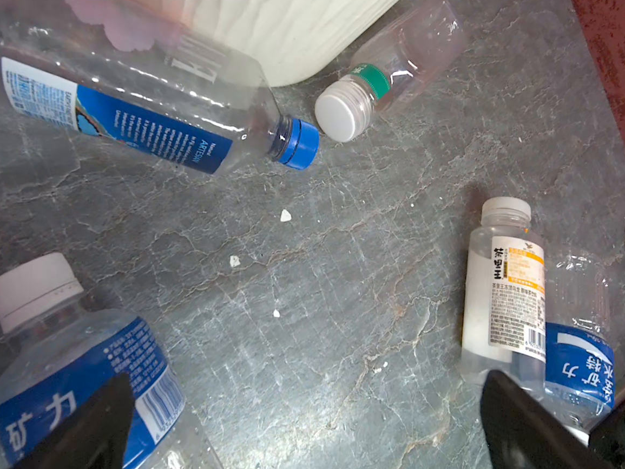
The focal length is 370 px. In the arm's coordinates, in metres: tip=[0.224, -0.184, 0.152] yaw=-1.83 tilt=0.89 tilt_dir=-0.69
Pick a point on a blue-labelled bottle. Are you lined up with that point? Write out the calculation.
Blue-labelled bottle: pixel (84, 369)
Where the gripper would land if it went straight down: (191, 353)
Offset right in the picture ≈ -0.052 m
Offset up in the picture ≈ 0.001 m
Picture right, in the arm's axes = (cos(yaw), sin(yaw)) = (cos(-1.83), sin(-1.83)) = (-0.256, -0.967)
Picture up, in the arm's axes = (-sin(yaw), cos(yaw)) = (0.967, -0.256)
Move = offset right × picture right + offset up × picture up = -0.052 × (-0.256, -0.967) + 0.001 × (0.967, -0.256) = (0.014, 0.050) m
New position = tip + move = (0.224, -0.184) + (0.014, 0.050) = (0.238, -0.134) m
Distance to move = √(0.014² + 0.050²) = 0.052 m
Lined up (within 0.02 m)? 0.052 ≥ 0.02, so no
